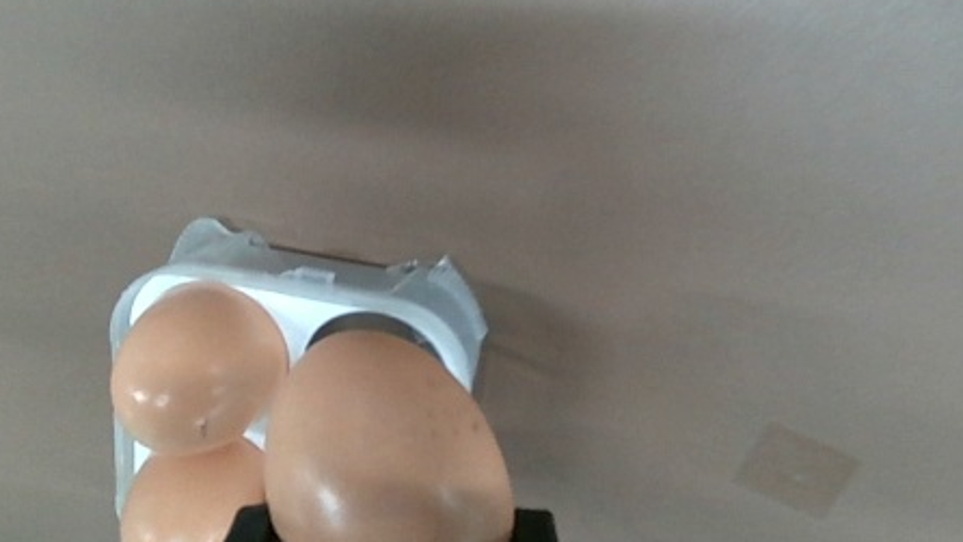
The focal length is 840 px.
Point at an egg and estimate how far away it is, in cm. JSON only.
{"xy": [199, 368], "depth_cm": 20.9}
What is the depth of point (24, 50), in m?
0.248
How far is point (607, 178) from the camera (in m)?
0.231
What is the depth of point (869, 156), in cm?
21.7
